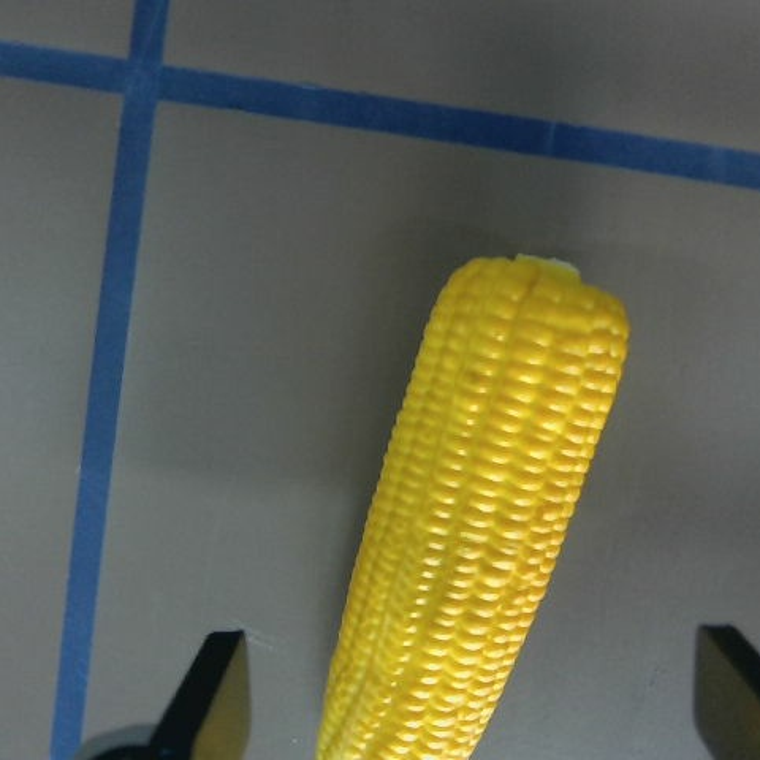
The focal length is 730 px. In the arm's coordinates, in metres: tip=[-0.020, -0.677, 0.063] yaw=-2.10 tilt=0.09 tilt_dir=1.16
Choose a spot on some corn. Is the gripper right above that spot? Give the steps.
Corn: pixel (518, 368)
Where the gripper would land: (465, 620)
Offset right in the image ≈ 0.012 m
Offset up in the image ≈ 0.060 m
Image right, in the arm's axes = (cos(yaw), sin(yaw)) = (cos(-2.10), sin(-2.10)) = (-0.505, -0.863)
Image up, in the arm's axes = (-sin(yaw), cos(yaw)) = (0.863, -0.505)
Move = offset right × image right + offset up × image up = 0.012 × (-0.505, -0.863) + 0.060 × (0.863, -0.505) = (0.046, -0.041) m
Target = tip + move = (-0.020, -0.677) + (0.046, -0.041) = (0.026, -0.718) m
Length of the move = √(0.046² + (-0.041)²) = 0.062 m
Lined up (within 0.02 m)? 0.062 ≥ 0.02, so no
